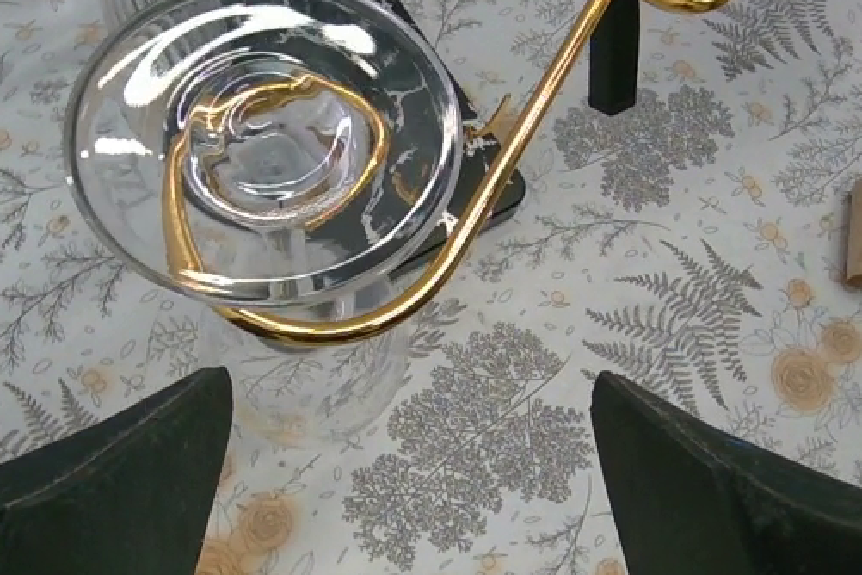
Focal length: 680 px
Q: lateral offset of the floral cloth at <437, 563> from the end effector's fingertips. I need it in cm. -> 1.1 right
Along the approach direction, how far is the floral cloth at <437, 563> past the fingertips, in cm? Digits only. -> 4.2
